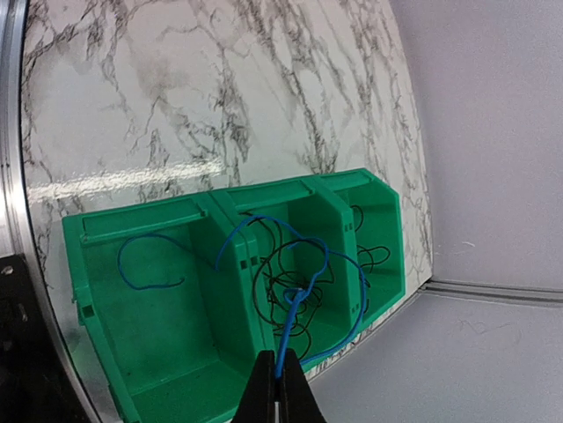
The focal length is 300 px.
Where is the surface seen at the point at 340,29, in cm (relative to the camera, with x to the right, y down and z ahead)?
(11.2, -30.0, 44.0)

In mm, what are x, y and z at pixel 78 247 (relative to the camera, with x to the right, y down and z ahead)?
(-124, 24, 164)

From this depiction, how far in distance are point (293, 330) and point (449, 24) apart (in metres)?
0.70

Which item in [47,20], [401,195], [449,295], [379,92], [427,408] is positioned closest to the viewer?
[47,20]

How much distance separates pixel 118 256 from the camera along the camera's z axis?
0.742ft

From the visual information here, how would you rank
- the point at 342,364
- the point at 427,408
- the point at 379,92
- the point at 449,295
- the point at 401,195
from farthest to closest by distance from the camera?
the point at 449,295
the point at 401,195
the point at 379,92
the point at 342,364
the point at 427,408

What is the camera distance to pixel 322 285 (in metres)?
0.32

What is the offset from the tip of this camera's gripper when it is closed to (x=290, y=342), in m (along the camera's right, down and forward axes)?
(0.016, 0.086, 0.199)

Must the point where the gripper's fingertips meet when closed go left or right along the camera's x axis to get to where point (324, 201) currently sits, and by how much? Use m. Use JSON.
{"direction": "right", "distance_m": 0.049}

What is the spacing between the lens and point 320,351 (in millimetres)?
273

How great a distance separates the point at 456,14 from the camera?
1.652ft

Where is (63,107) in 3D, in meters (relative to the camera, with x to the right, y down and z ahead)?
(-0.173, -0.083, 0.198)

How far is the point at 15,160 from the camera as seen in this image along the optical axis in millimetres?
176

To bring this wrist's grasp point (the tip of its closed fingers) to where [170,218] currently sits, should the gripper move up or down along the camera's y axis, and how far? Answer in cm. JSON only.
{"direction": "up", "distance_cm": 4.5}

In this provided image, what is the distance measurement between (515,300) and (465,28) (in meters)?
0.61

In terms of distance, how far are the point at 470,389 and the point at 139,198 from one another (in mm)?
494

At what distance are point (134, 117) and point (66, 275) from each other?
145 millimetres

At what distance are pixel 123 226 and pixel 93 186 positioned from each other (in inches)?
2.18

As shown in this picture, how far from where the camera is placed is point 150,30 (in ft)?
0.80

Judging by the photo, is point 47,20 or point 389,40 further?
point 389,40

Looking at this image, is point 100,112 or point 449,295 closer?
point 100,112

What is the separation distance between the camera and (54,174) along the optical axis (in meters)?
0.20

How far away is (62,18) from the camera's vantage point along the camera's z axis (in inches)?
7.37

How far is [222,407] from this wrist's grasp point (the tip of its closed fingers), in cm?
16.0

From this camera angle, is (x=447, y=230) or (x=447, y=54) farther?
(x=447, y=230)

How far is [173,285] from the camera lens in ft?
0.85

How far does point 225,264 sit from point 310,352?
0.13 meters
